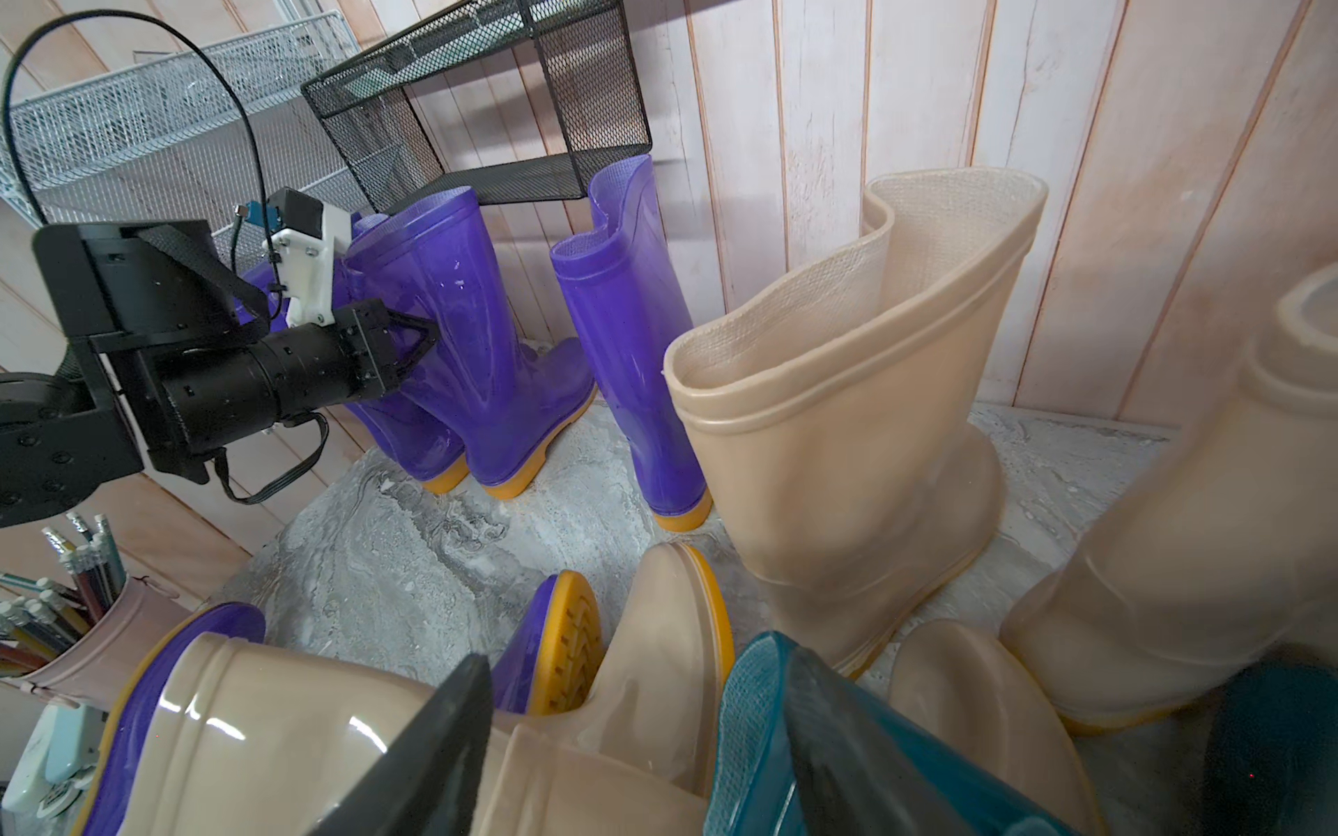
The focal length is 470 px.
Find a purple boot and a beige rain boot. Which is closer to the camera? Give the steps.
Purple boot: at (504, 396), depth ~ 50.1 cm
Beige rain boot: at (964, 689), depth ~ 24.7 cm
Depths: 24.7 < 50.1
Answer: beige rain boot
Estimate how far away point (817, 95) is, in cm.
39.4
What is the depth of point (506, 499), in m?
0.538
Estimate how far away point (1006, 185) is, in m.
0.176
